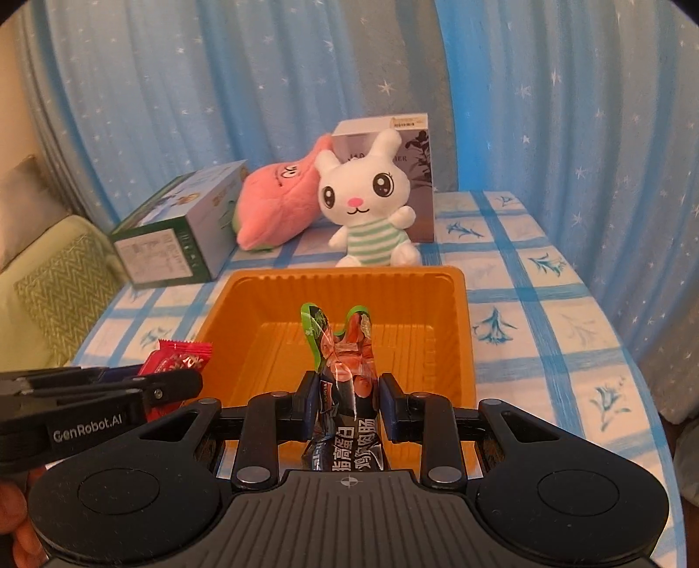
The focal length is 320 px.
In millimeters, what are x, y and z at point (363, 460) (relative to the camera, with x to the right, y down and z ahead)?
(6, 61, 117)

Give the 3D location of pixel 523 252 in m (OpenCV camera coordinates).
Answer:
(0.262, -0.075, 0.439)

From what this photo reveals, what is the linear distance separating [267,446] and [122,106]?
119.4cm

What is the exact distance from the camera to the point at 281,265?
520 millimetres

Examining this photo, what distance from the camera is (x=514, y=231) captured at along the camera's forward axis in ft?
1.596

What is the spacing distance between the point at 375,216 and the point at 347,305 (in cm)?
11.7

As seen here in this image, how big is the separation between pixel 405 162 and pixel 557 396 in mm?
349

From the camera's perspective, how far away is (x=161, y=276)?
0.517m

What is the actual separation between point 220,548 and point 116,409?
0.309ft

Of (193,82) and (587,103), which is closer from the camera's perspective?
(587,103)

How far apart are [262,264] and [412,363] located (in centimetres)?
31.2

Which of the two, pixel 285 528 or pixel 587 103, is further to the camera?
pixel 587 103

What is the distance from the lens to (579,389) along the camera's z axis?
0.885 ft

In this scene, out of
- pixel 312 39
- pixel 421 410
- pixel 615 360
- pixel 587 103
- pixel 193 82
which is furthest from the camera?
pixel 193 82

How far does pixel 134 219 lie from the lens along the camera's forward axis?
0.492m

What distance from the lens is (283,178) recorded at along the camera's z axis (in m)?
0.504

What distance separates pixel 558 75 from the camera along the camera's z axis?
0.381 m

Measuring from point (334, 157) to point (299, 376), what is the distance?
0.298 metres

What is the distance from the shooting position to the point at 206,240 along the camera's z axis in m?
0.495

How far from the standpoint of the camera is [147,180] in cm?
94.8

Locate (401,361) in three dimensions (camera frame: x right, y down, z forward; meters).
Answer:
(0.056, 0.063, 0.342)

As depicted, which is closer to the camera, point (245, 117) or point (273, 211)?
point (273, 211)

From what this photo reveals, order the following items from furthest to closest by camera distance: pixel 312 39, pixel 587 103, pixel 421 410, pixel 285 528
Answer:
pixel 312 39
pixel 587 103
pixel 421 410
pixel 285 528
